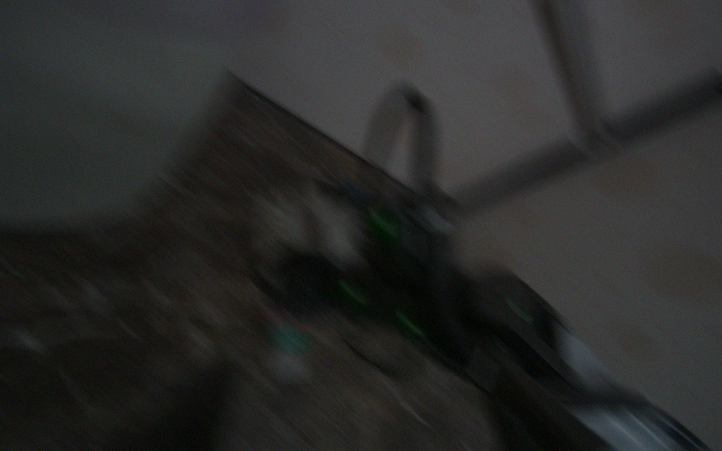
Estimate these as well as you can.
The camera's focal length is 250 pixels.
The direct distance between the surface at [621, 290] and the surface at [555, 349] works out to 0.596 m.
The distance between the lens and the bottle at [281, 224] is 0.342 m.
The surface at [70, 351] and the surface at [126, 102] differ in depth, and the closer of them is the surface at [126, 102].
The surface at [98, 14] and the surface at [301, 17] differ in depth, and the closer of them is the surface at [98, 14].
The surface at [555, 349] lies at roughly 0.178 m from the camera.
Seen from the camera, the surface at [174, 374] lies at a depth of 0.248 m.
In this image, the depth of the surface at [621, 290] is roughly 0.564 m.
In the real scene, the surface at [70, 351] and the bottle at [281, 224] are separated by 0.213 m, point to point.
